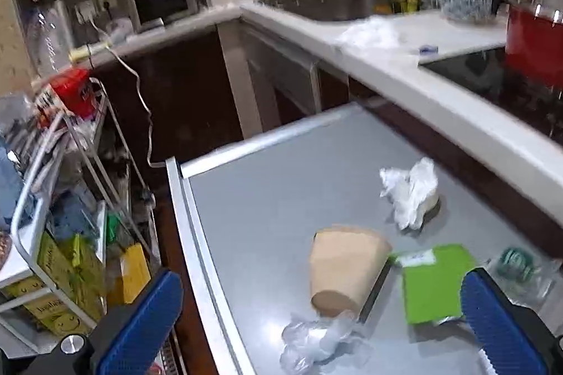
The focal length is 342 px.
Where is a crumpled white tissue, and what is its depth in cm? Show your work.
Pixel: (410, 191)
Opposite edges: (389, 202), (438, 188)
Apparent size = sqrt((438 - 389)**2 + (202 - 188)**2) = 51 px
Actual size ~ 6.2 cm
Depth = focal length * actual size / apparent size = 342 * 6.2 / 51 = 41.6 cm
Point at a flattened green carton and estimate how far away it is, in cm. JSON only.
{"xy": [438, 283], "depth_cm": 30.9}
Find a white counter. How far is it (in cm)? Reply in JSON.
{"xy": [518, 129], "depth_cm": 35.0}
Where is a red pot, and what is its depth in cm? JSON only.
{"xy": [560, 52], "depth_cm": 35.5}
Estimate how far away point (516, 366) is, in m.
0.069
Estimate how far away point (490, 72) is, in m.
0.467
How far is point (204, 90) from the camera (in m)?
1.398
